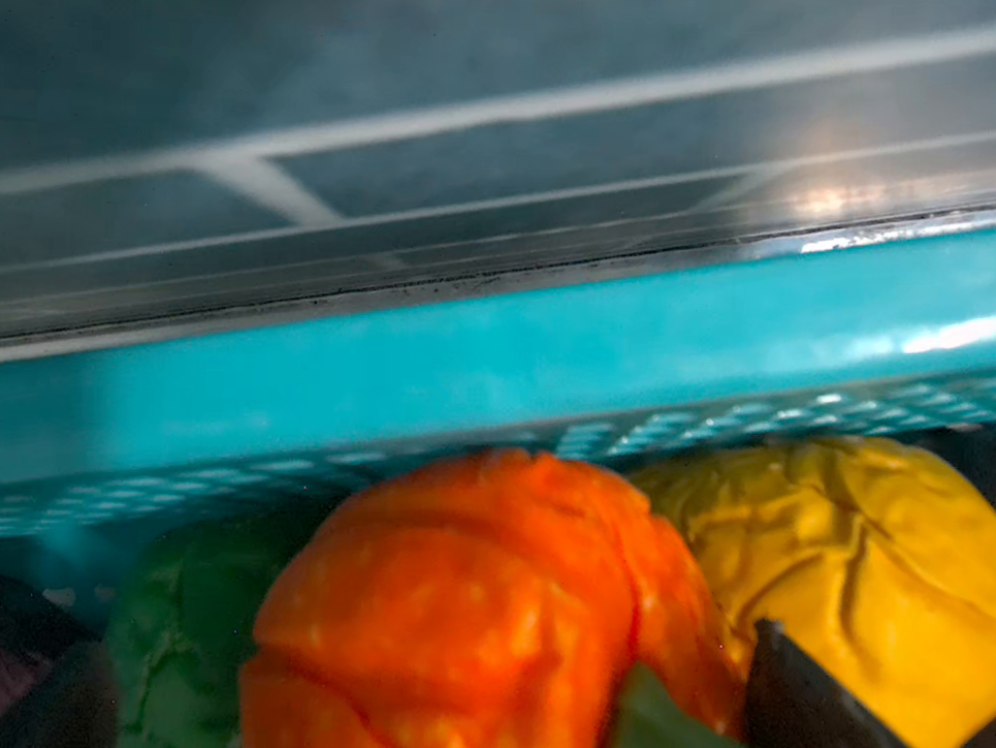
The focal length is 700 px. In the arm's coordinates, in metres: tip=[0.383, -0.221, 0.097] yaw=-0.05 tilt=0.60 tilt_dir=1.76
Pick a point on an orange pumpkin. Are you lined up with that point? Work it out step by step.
Orange pumpkin: pixel (458, 622)
Going straight down, the gripper lands at: (409, 672)
Gap right in the picture ≈ 0.008 m
Gap up in the picture ≈ 0.011 m
Picture right, in the arm's axes = (cos(yaw), sin(yaw)) = (cos(-0.05), sin(-0.05)) = (0.999, -0.050)
Picture up, in the arm's axes = (-sin(yaw), cos(yaw)) = (0.050, 0.999)
Move = gap right · picture right + gap up · picture up = 0.008 · (0.999, -0.050) + 0.011 · (0.050, 0.999) = (0.009, 0.011) m
Target = tip + move = (0.383, -0.221) + (0.009, 0.011) = (0.392, -0.210) m
Length of the move = √(0.009² + 0.011²) = 0.014 m
Lined up (within 0.02 m)? 0.014 < 0.02, so yes
